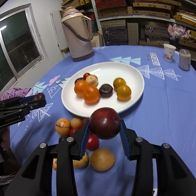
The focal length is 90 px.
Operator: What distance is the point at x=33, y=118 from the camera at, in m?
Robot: 0.283 m from the camera.
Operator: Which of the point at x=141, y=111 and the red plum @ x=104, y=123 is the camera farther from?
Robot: It would be the point at x=141, y=111.
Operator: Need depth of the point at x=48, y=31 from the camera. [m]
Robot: Looks like 1.081 m.
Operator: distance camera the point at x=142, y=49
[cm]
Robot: 50.7 cm.
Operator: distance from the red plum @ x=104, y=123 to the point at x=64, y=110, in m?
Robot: Around 0.214 m, point to point.
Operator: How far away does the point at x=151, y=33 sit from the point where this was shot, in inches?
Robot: The point at x=151, y=33 sits about 35.5 in away.
